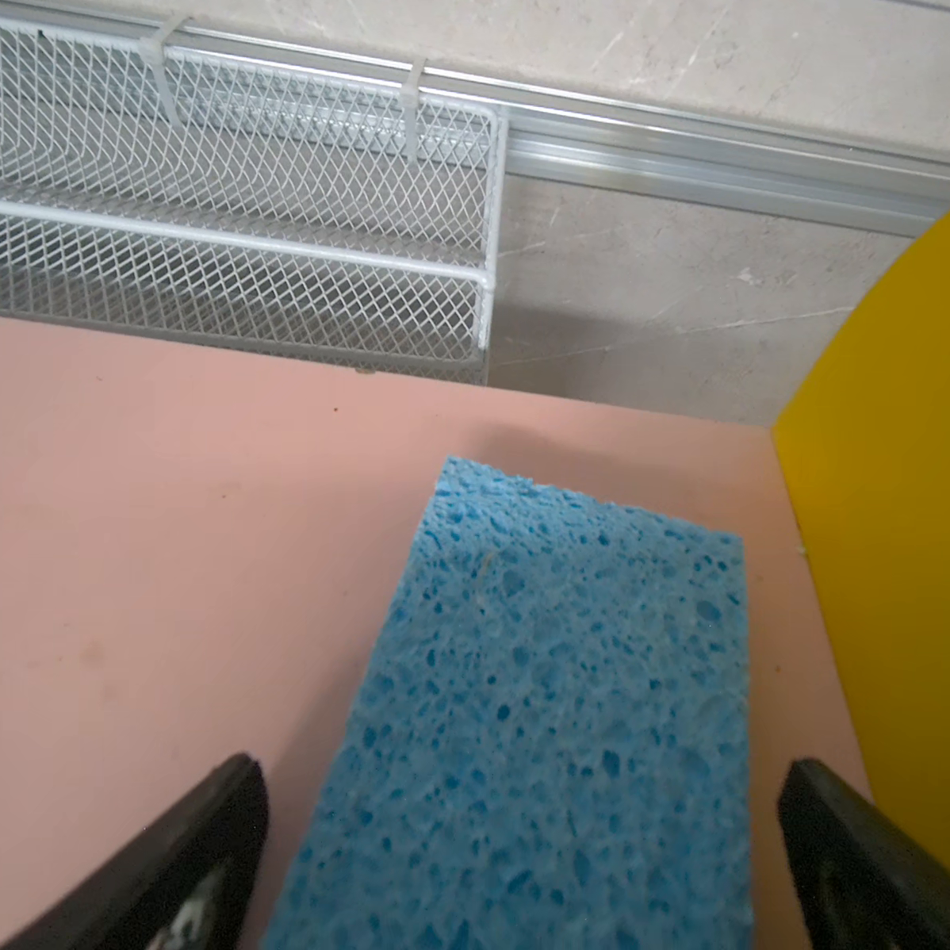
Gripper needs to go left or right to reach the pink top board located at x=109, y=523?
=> left
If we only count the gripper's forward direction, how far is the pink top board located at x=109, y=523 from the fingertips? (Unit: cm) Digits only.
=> 4.6
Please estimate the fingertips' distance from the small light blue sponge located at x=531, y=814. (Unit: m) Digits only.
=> 0.005
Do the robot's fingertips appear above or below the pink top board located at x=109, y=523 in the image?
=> below
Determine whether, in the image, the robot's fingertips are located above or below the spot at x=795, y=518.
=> below
